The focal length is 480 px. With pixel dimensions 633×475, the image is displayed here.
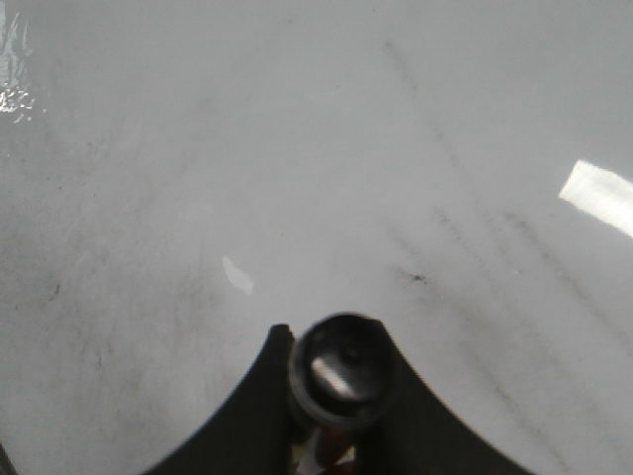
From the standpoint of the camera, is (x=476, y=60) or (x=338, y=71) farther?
(x=338, y=71)

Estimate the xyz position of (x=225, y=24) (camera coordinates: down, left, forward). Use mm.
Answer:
(-105, 50, 254)

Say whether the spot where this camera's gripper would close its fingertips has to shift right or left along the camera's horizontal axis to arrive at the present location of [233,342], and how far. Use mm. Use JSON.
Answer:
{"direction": "left", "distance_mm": 37}

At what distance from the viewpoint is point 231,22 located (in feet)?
0.828

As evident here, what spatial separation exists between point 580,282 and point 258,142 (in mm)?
144

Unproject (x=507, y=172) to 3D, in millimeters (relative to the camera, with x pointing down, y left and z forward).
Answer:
(-21, -71, 185)

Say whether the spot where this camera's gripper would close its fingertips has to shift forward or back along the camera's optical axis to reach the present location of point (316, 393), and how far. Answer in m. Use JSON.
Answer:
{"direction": "back", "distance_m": 0.044}

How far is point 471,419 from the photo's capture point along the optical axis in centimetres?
16.5

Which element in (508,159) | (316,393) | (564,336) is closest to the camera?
(316,393)

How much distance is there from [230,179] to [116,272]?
0.070 meters

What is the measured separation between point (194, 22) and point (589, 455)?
0.260 m

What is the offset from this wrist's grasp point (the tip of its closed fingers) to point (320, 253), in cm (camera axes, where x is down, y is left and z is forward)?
(-2.1, 0.0, 8.3)

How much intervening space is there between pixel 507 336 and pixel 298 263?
0.084 m

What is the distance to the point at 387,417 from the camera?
0.076 meters

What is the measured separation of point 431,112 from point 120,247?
0.515ft

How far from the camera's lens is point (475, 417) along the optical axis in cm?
16.5

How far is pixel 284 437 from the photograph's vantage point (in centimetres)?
7.3

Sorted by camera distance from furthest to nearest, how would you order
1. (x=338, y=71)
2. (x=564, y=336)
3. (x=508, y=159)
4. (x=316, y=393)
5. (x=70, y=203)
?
1. (x=70, y=203)
2. (x=338, y=71)
3. (x=508, y=159)
4. (x=564, y=336)
5. (x=316, y=393)

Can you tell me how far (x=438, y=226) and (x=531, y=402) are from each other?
68mm

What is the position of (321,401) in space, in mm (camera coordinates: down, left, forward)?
(26, 0, 74)

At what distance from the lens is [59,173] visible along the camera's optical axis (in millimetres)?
262

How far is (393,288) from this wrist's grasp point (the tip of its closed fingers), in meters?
0.075

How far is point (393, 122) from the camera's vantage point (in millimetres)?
206

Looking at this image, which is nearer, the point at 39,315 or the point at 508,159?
the point at 508,159

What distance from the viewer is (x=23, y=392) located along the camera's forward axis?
0.742 ft

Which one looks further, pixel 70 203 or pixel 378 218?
pixel 70 203

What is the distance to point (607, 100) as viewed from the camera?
0.180 metres
